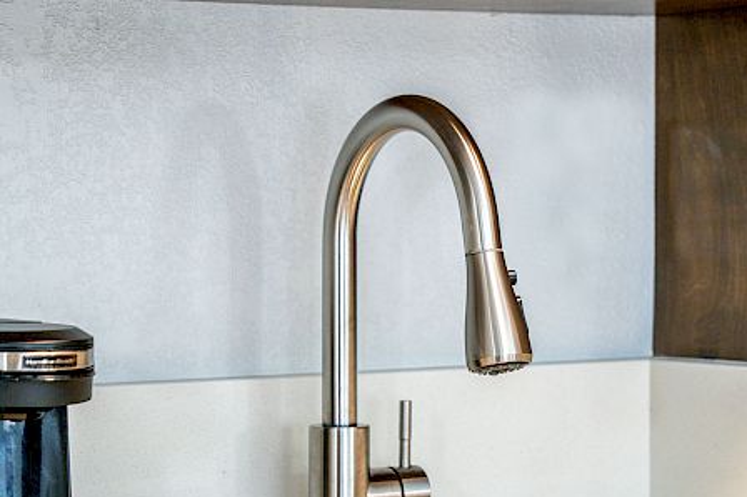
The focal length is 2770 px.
<question>Quick one: is the curved faucet neck under 0.3 feet wide?</question>
<answer>No</answer>
<question>Roughly how long would you say the curved faucet neck is? (in feet) A rough figure will do.</question>
<answer>1</answer>
<question>Determine whether the faucet handle lever is wider than 0.06 feet.</question>
<answer>No</answer>
<question>Can you tell how far the stainless steel faucet at column 484, row 339 is from the camera? (in feet) A rough figure will do.</question>
<answer>7</answer>
<question>Tell me the distance from the camera to the curved faucet neck. (in feet) A rough figure will do.</question>
<answer>7</answer>
